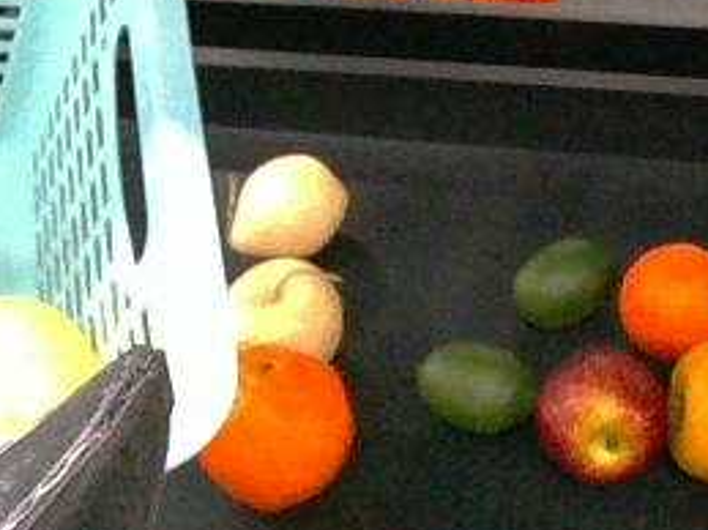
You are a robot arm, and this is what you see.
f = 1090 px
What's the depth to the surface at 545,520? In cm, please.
68.9 cm
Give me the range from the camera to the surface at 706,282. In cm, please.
73.6 cm
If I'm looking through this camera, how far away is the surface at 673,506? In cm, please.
68.0 cm
